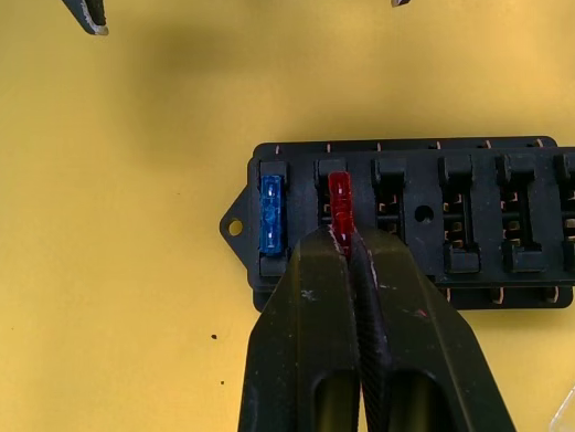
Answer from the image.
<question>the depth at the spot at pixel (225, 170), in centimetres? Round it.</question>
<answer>Approximately 14 centimetres.</answer>
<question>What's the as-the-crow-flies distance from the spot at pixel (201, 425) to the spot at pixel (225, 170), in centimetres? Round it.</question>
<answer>About 8 centimetres, straight-line.</answer>
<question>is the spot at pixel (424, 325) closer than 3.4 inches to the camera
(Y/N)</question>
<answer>Y</answer>
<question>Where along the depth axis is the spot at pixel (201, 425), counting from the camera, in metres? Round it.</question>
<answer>Close to 0.13 metres.</answer>
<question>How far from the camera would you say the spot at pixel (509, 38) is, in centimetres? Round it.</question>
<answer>Roughly 14 centimetres from the viewpoint.</answer>
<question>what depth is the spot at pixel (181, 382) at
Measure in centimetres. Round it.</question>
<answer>Depth: 13 centimetres.</answer>
